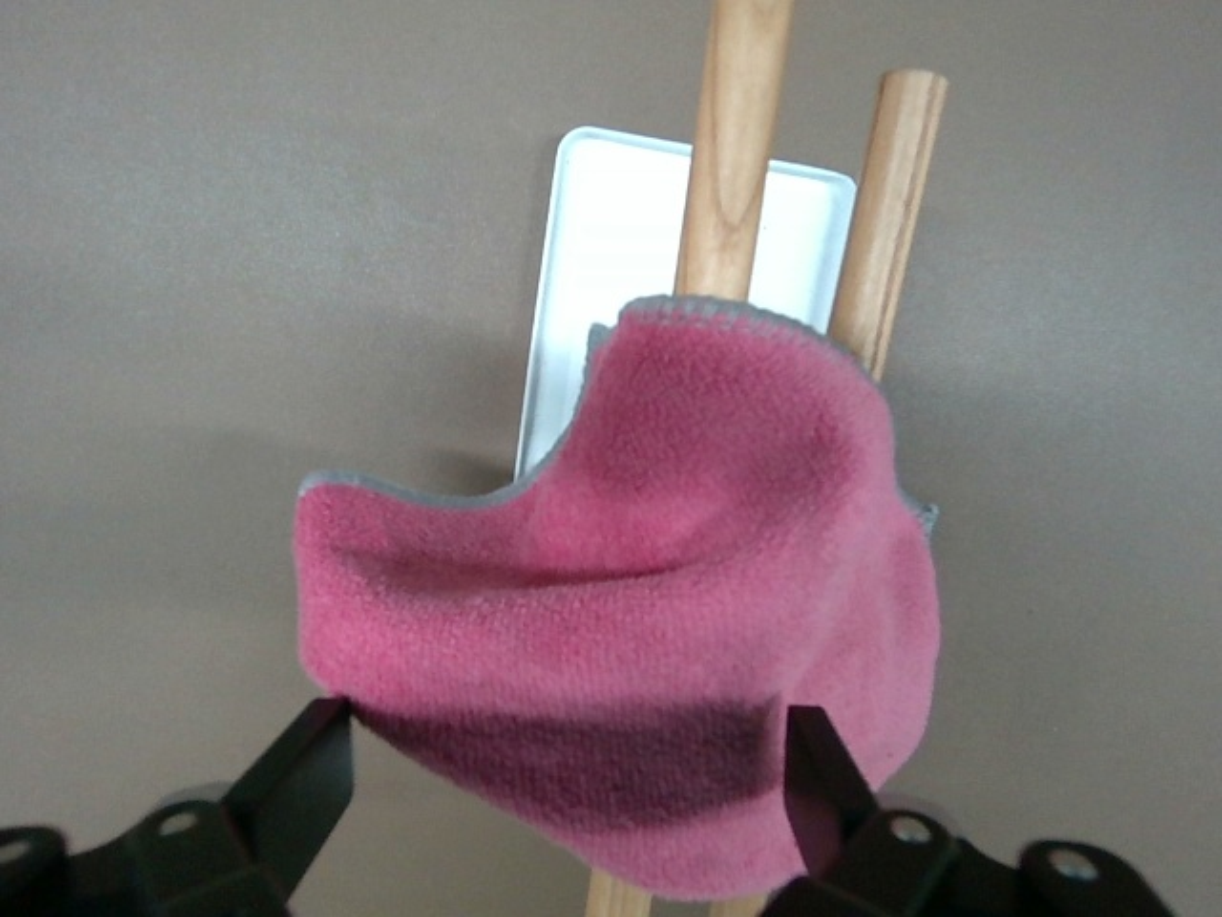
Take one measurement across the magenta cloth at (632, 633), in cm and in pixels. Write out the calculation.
Physical span ≈ 11.1 cm
Endpoints: (410, 755), (897, 489)
Span in pixels = √((897 − 410)² + (755 − 489)²) = 555 px
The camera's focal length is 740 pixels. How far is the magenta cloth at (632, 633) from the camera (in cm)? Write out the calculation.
Distance from the camera = focal length × physical span / span in pixels = 740 × 11.1 / 555 = 14.8 cm
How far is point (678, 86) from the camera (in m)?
0.255
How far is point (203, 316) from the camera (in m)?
0.256
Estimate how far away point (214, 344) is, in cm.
25.9
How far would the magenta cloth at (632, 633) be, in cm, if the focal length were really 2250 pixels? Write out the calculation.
Distance from the camera = focal length × physical span / span in pixels = 2250 × 11.1 / 555 = 45.0 cm
